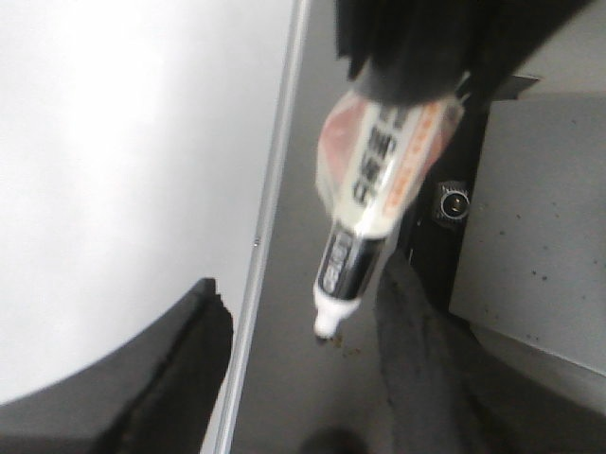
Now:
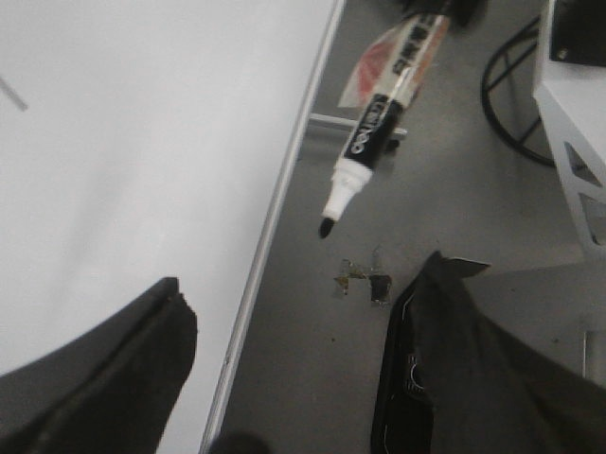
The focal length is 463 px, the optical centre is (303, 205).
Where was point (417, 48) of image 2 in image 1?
moved
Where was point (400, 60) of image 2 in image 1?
moved
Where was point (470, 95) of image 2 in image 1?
out of view
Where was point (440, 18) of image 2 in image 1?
moved
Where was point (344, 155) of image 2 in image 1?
moved
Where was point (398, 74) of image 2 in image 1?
moved
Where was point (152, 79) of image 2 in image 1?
out of view
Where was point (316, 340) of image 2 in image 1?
hidden
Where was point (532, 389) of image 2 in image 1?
on the gripper
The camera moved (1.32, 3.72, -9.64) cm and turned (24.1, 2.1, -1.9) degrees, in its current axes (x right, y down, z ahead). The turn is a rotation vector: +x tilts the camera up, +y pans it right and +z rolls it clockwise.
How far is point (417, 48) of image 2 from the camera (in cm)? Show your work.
In image 1: it moved, so can't triangulate
Depth ≈ 18.5 cm
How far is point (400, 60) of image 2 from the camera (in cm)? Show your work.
In image 1: it moved, so can't triangulate
Depth ≈ 18.5 cm
